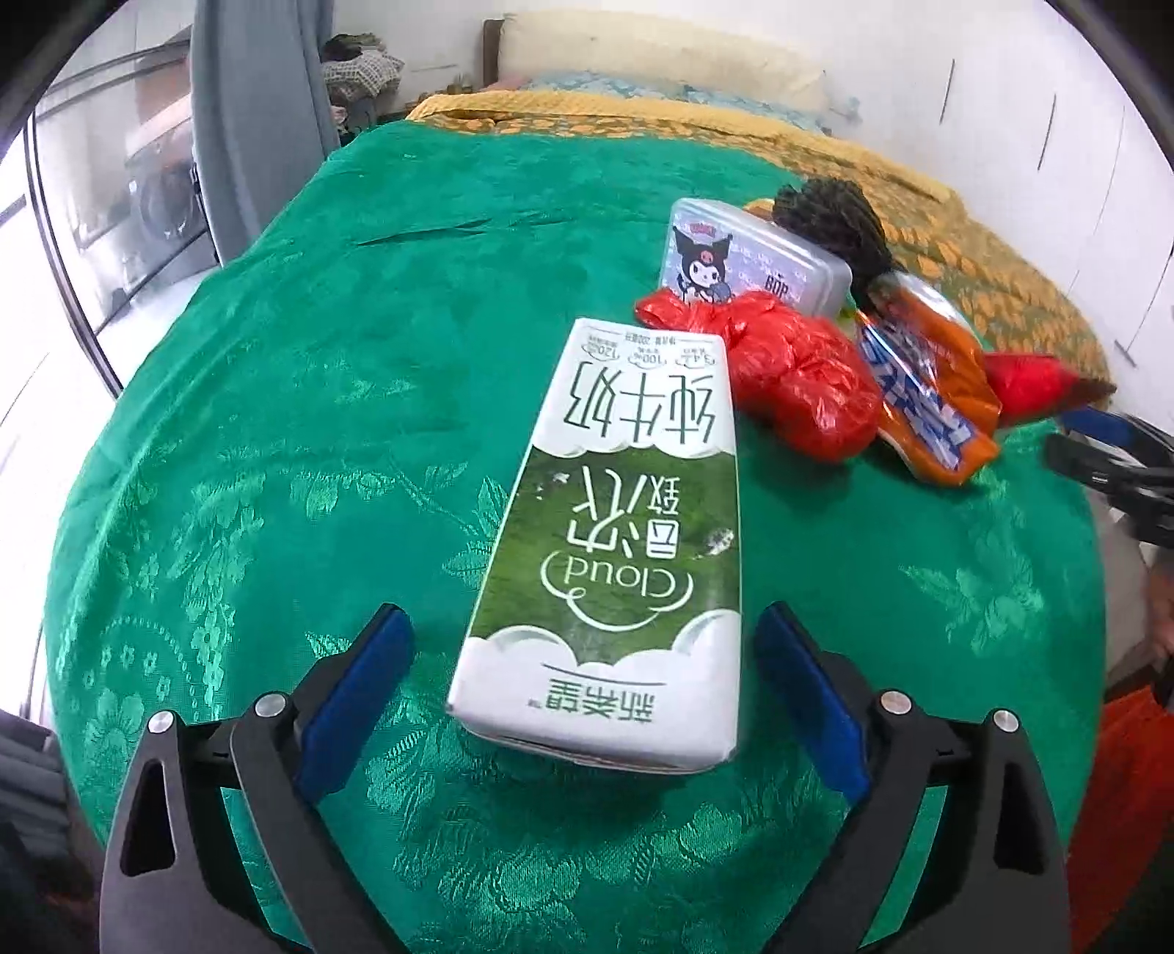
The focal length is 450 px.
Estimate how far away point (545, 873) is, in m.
0.08
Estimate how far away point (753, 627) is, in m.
0.12
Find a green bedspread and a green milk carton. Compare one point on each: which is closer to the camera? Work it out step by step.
Green bedspread: at (312, 455), depth ≈ 14.8 cm
Green milk carton: at (601, 650), depth ≈ 7.4 cm
Comparison: 7.4 < 14.8
Closer to the camera: green milk carton
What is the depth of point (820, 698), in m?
0.07
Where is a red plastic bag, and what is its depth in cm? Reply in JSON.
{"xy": [797, 372], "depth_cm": 14.1}
